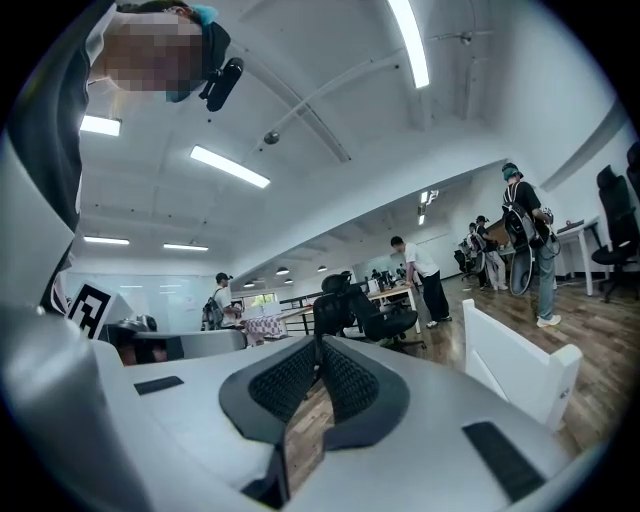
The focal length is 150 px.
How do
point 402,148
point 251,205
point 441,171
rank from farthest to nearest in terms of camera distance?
point 251,205 → point 402,148 → point 441,171

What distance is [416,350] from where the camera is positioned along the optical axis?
1445mm

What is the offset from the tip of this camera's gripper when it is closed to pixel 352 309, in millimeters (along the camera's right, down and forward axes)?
(403, 578, 1678)

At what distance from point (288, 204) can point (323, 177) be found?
110.0 centimetres

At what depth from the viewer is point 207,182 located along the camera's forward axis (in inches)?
99.16

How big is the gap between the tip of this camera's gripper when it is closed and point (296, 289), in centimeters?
510.8

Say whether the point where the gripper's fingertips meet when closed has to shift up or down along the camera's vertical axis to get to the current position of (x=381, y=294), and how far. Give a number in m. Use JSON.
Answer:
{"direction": "down", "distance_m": 0.517}

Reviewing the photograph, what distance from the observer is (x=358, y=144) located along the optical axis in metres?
2.439

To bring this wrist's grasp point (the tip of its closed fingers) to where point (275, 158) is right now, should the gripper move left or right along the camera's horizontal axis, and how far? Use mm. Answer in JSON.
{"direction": "left", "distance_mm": 859}

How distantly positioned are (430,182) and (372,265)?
352.3 centimetres

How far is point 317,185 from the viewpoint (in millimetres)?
3131

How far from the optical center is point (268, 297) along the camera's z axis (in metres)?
5.069

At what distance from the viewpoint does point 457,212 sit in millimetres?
3625

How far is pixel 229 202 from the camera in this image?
332.5 cm

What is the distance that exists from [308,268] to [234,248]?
280.7cm

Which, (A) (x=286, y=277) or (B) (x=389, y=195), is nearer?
(B) (x=389, y=195)

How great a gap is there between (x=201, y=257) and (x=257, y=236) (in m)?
2.324

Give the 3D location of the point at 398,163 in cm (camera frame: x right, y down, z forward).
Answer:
(137.2, -168.0, 220.5)

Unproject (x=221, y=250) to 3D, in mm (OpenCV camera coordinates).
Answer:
(-3734, -312, 5051)

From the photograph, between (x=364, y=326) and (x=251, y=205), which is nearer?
(x=364, y=326)

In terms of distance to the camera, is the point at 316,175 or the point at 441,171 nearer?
the point at 441,171

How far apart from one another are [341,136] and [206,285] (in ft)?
18.146

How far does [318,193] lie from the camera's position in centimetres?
311.1

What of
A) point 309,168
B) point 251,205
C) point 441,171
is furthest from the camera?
point 251,205

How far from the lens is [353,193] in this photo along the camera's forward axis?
8.782ft

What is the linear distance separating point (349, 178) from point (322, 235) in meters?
1.283

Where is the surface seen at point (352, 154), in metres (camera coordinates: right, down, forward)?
(0.647, -2.115, 2.646)
